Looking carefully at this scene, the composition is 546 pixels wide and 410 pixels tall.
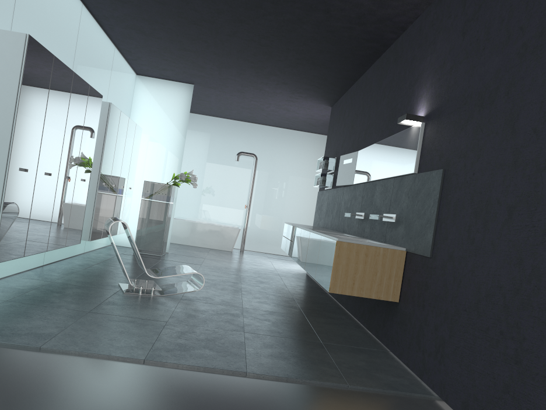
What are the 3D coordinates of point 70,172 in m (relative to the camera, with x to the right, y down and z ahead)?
(-2.63, -0.43, 6.75)

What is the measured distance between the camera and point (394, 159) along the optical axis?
612cm

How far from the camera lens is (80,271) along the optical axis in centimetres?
736

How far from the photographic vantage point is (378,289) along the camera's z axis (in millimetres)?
5247

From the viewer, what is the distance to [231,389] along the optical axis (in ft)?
11.8

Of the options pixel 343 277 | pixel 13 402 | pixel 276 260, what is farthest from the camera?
pixel 276 260

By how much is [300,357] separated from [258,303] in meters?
2.37

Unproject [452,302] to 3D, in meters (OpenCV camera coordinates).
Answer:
(1.42, 0.77, 4.06)

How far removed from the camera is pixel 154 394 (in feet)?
10.8

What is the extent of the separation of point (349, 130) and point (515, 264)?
6.29 meters

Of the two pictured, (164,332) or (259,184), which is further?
(259,184)

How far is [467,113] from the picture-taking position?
4.33 m

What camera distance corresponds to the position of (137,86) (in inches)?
450

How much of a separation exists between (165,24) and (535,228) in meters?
6.37

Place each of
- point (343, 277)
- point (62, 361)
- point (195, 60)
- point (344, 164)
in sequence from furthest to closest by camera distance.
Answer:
1. point (195, 60)
2. point (344, 164)
3. point (343, 277)
4. point (62, 361)

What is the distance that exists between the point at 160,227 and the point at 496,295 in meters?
8.19

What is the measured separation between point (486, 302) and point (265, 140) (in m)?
12.3

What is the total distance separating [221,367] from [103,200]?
213 inches

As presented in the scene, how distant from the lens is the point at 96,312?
515cm

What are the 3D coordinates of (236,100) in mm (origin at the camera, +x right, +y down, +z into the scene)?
(-879, -2528, 12546)

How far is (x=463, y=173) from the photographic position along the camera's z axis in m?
4.23

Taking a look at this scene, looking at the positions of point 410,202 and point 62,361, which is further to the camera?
point 410,202

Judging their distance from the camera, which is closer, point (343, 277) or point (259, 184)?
point (343, 277)
